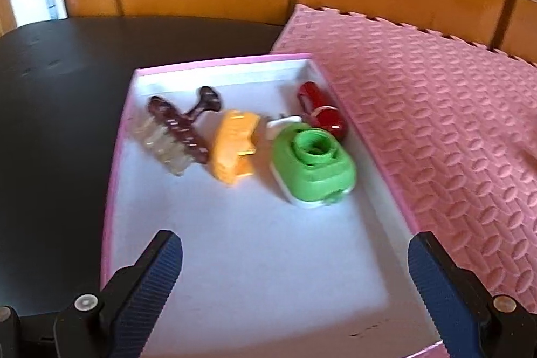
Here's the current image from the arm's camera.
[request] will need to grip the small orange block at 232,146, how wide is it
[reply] 3.2 centimeters
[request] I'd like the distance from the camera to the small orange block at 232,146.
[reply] 23.9 centimeters
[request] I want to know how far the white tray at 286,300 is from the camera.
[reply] 18.6 centimeters
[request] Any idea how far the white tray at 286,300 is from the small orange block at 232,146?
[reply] 11.4 centimeters
